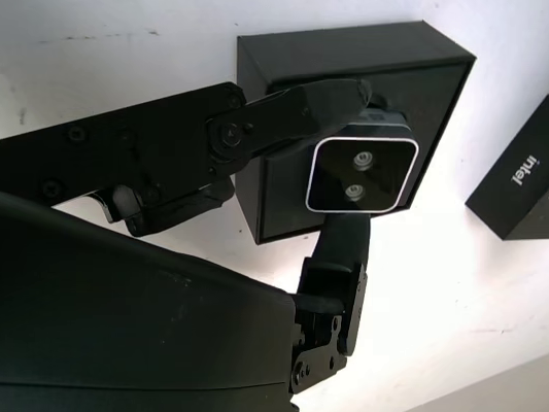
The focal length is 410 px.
depth from camera for the point at 320,4 Answer: 16.2 centimeters
Can you tell how far the point at 523,285 is from the camera? Answer: 39.9 centimeters
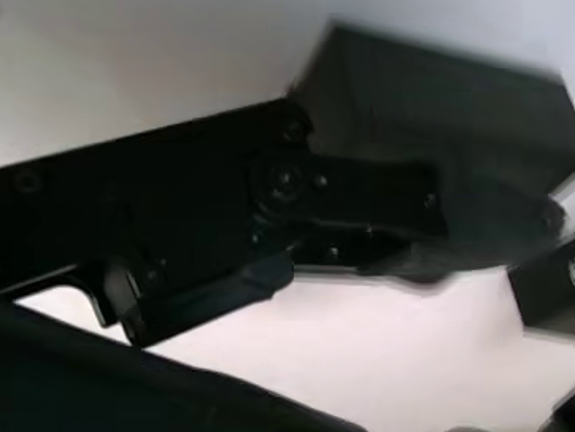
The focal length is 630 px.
depth from camera for the point at 470,89 Answer: 18.7 centimeters
Can you tell how far the point at 450,356 is from the camera? Answer: 47.3 centimeters
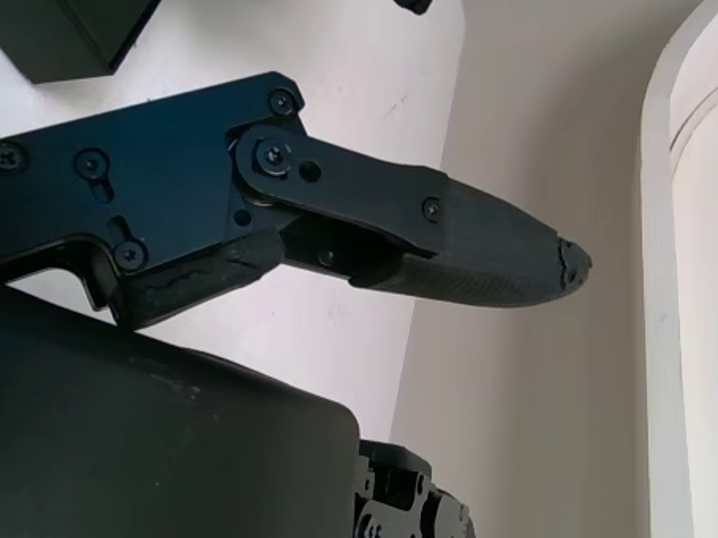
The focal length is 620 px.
depth from camera for the point at 462,386 Answer: 73.2 centimeters
Can you tell how far the point at 418,439 is from the camera? Answer: 71.5 centimeters
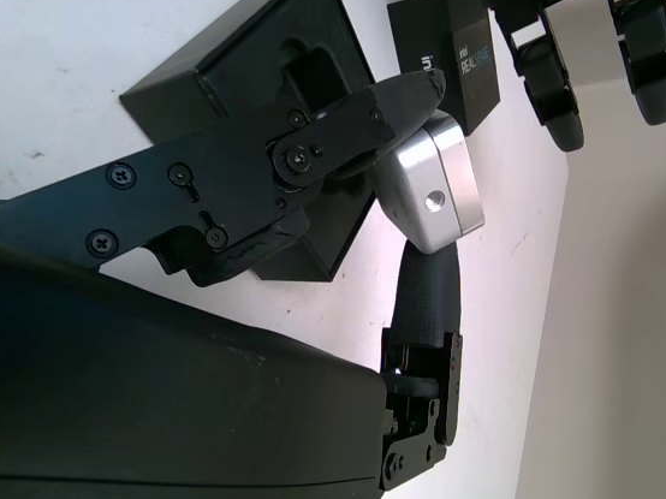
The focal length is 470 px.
depth from camera for the point at 574,492 Answer: 59.2 centimeters
Can you tell how far the point at 206,433 is from the camera? Answer: 6.4 centimeters
